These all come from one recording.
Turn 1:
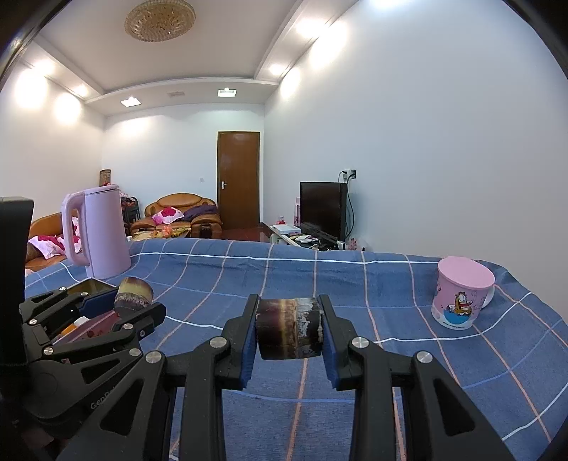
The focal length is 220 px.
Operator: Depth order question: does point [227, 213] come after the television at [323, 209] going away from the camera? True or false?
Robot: true
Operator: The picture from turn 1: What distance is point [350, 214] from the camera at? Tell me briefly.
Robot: Close to 5.5 feet.
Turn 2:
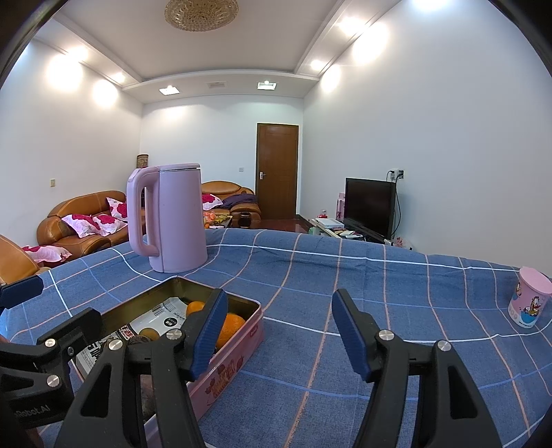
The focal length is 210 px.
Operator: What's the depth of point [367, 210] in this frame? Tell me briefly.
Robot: Around 5.6 feet.
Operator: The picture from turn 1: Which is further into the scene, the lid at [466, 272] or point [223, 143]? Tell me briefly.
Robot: Point [223, 143] sits farther back.
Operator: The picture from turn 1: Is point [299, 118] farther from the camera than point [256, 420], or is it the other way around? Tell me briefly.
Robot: It would be point [299, 118].
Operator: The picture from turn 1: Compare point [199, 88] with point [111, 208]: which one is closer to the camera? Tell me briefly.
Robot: Going with point [111, 208].
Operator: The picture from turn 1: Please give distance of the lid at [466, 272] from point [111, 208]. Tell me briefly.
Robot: Roughly 2.3 feet in a straight line.
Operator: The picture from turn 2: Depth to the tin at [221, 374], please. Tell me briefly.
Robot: Depth: 0.5 feet.
